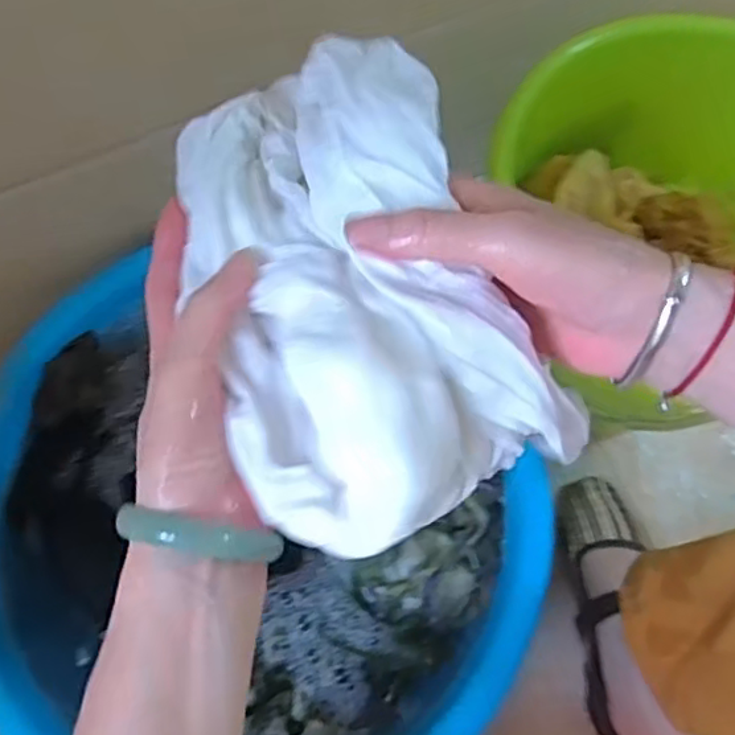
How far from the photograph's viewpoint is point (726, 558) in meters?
0.481

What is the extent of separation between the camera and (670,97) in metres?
0.660

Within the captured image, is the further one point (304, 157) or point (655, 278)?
point (304, 157)

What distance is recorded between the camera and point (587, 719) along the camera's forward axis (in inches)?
28.13

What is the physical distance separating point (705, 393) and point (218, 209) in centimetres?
21.7

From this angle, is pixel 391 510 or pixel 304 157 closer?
pixel 391 510

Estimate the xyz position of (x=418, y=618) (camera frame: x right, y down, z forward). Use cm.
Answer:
(4.2, 20.8, 62.9)

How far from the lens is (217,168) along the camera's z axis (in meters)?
0.340

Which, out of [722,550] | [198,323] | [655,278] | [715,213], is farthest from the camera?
[715,213]

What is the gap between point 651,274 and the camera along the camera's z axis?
26.9 centimetres

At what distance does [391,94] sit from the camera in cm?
32.1

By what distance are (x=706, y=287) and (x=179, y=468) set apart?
20.7 centimetres

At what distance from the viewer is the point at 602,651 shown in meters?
0.693

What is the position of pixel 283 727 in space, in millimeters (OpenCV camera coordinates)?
(-66, 283, 597)

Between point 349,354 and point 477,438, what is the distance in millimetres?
74

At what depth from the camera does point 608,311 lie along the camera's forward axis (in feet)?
0.907

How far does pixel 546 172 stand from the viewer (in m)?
0.656

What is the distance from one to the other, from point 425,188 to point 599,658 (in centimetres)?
55.2

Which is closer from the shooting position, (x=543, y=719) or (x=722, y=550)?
(x=722, y=550)

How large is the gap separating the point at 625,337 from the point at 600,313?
1.6cm

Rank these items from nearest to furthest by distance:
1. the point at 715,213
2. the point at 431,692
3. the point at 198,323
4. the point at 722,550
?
the point at 198,323, the point at 722,550, the point at 431,692, the point at 715,213

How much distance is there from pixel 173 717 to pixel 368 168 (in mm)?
221

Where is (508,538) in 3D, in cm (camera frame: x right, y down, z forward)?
(11.7, 14.2, 62.8)
